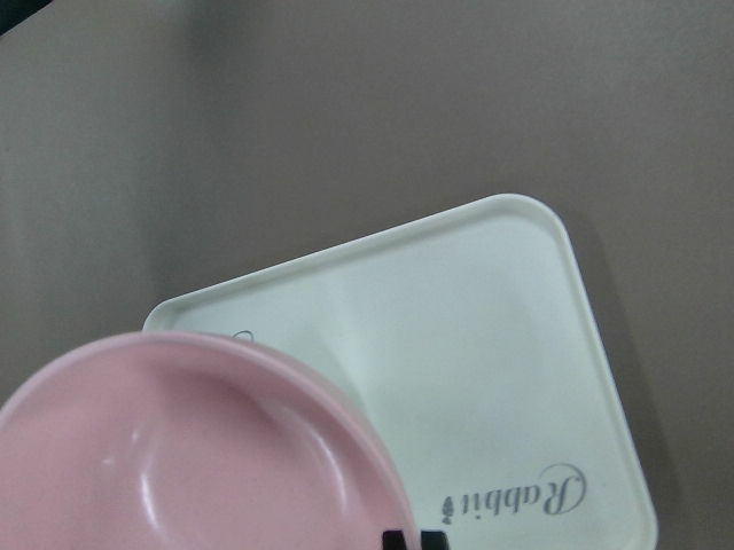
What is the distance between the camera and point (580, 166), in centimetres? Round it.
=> It's 30 cm away.
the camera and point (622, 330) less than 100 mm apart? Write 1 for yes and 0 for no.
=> 0
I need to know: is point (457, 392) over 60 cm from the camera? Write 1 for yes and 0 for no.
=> 0
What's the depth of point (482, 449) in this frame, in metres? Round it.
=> Its depth is about 0.31 m.
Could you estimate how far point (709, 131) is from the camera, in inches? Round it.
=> 11 in, roughly.
